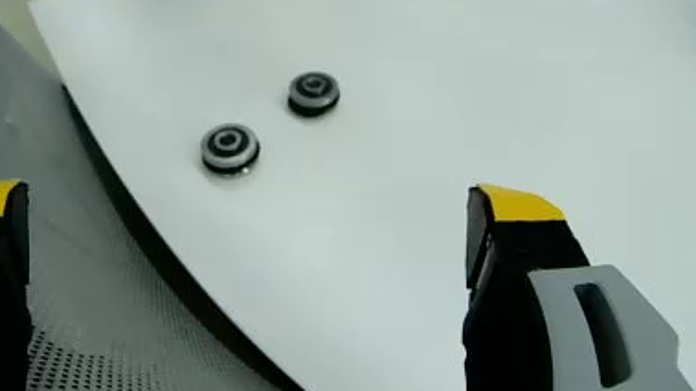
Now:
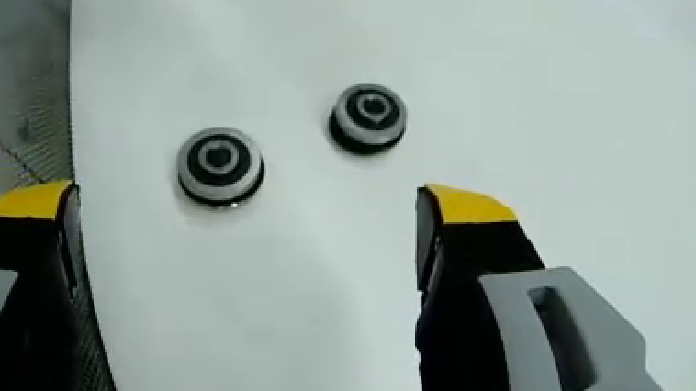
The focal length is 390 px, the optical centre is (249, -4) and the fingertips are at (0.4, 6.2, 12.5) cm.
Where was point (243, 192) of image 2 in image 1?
[249, 158]
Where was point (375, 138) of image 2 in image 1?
[321, 102]
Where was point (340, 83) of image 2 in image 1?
[287, 77]
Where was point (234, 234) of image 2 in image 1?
[255, 192]
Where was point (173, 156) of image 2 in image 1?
[197, 147]
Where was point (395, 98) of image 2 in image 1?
[326, 75]
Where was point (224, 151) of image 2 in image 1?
[231, 136]
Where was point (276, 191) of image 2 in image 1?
[271, 155]
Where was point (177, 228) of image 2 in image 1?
[215, 195]
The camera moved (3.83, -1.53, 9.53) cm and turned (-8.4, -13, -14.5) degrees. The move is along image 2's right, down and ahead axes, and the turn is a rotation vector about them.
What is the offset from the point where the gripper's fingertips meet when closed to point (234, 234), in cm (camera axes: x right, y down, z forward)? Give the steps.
Match in image 1: (255, 192)
Lens distortion: too large to triangulate
Estimated depth ≈ 16.3 cm
Right of the camera ≈ -0.7 cm
Down from the camera ≈ 11.5 cm
From the fingertips = (right, down, depth) - fingertips = (-0.7, 11.5, 16.3) - (0.4, 6.2, 12.5) = (-1.1, 5.3, 3.8) cm
Between the fingers? no
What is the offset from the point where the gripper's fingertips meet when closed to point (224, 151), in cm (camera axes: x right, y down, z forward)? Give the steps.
Match in image 1: (231, 136)
Lens distortion: small
Corrected for the turn = (231, 136) rotated by (8.4, 13, 14.5) degrees = (292, 78)
Shift in y = 78 - 151 = -73 px
Pixels from centre = 78 - (-4) = 82 px
Depth = (focal length * move down - pixels from centre * move ahead) / shift = (390 * (-1.53) - 82 * 9.53) / (-73) = (-596.7 - 781.46) / (-73) = -1378.16 / (-73) = 18.9 cm
Right of the camera ≈ -1.3 cm
Down from the camera ≈ 8.0 cm
From the fingertips = (right, down, depth) - fingertips = (-1.3, 8.0, 18.9) - (0.4, 6.2, 12.5) = (-1.7, 1.8, 6.4) cm
Between the fingers? no
